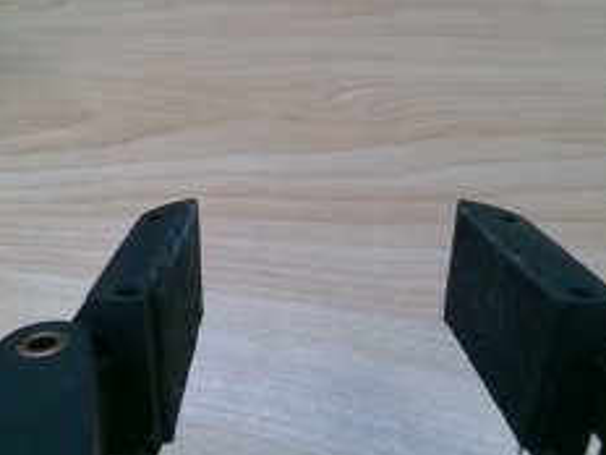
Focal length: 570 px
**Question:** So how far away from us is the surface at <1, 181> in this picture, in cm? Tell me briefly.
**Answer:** The camera is separated from the surface at <1, 181> by 20.6 cm.

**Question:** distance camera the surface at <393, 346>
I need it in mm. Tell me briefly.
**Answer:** The surface at <393, 346> has a depth from the camera of 156 mm.

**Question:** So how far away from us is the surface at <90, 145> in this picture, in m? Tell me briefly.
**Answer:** The distance between the lens and the surface at <90, 145> is 0.218 m.

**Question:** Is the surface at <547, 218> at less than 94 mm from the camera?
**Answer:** No.

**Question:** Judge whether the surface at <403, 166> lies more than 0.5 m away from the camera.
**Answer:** No.

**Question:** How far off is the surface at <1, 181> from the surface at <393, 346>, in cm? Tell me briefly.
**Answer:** The estimated distance from the surface at <1, 181> to the surface at <393, 346> is 15.4 cm.

